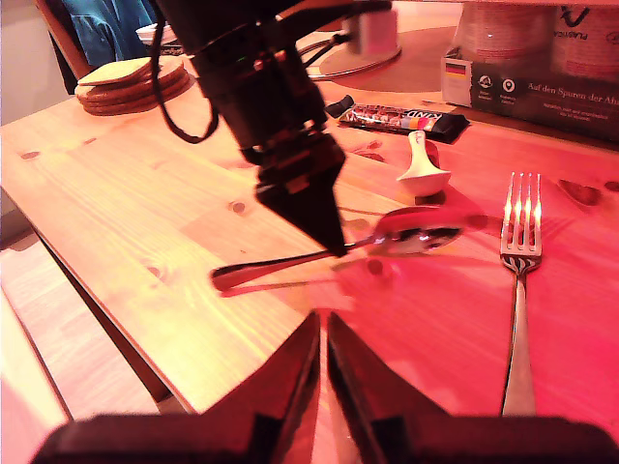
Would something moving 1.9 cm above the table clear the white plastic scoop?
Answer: no
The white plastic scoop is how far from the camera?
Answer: It's roughly 35.5 cm from the lens.
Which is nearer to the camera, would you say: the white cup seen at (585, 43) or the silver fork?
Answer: Looks like the silver fork.
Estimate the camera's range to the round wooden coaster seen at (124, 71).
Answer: 72.4 cm or so.
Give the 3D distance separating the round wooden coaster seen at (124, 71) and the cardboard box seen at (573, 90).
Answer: About 64.8 cm.
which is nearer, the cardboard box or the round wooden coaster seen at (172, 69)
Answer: It's the cardboard box.
